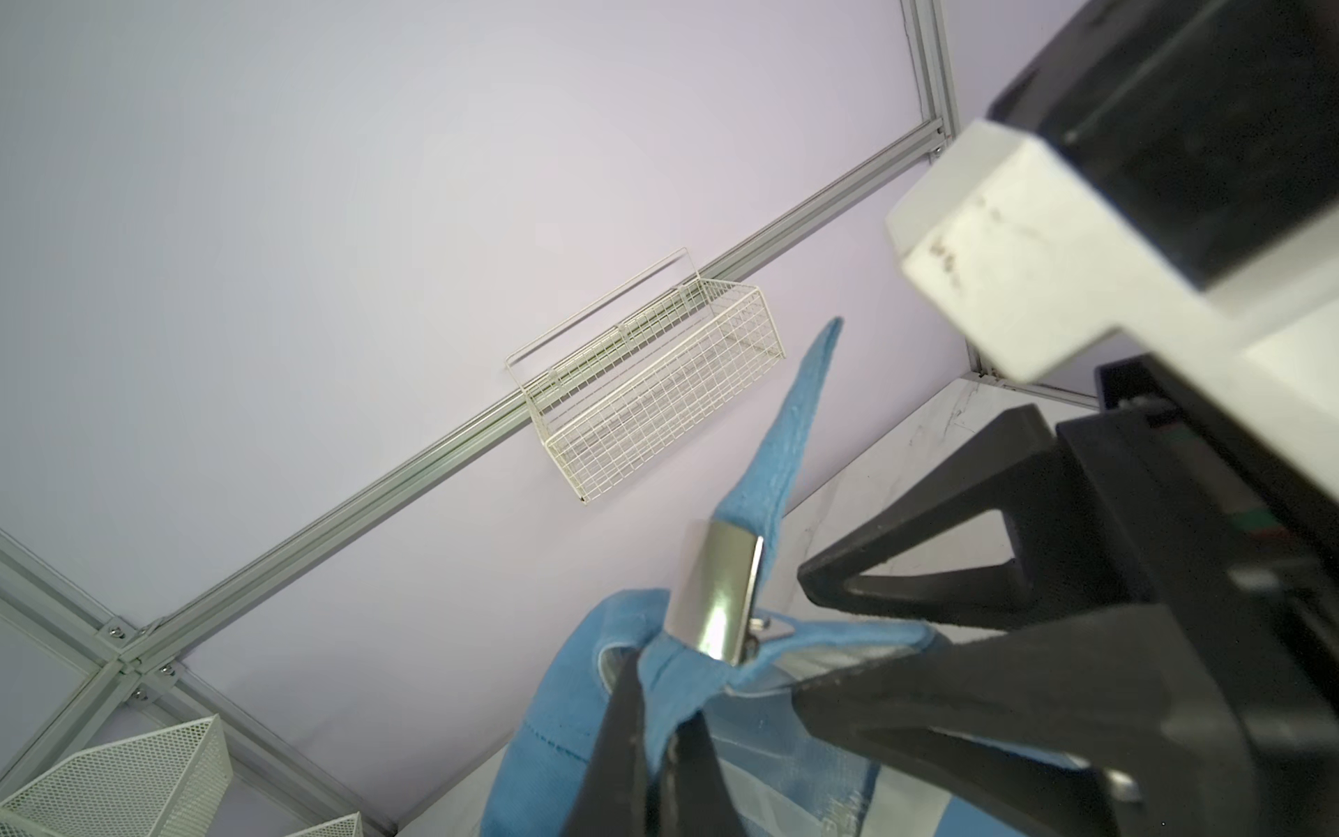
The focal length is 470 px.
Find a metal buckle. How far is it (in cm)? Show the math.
Location: (717, 594)
Edge pixels: (682, 584), (754, 598)
Size in pixels = √((754 − 682)² + (598 − 584)²) = 73 px
Real size ≈ 1.2 cm
Distance from the camera = focal length × real size ÷ size in pixels = 470 × 1.2 ÷ 73 = 7.7 cm
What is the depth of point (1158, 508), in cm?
9.1
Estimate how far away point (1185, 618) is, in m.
0.075
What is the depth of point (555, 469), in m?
0.628
